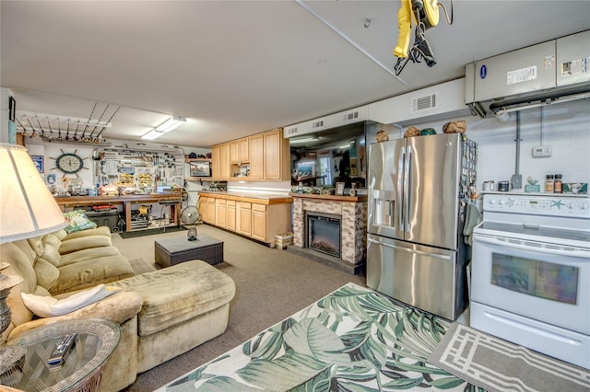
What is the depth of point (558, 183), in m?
2.264
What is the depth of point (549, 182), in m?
2.324
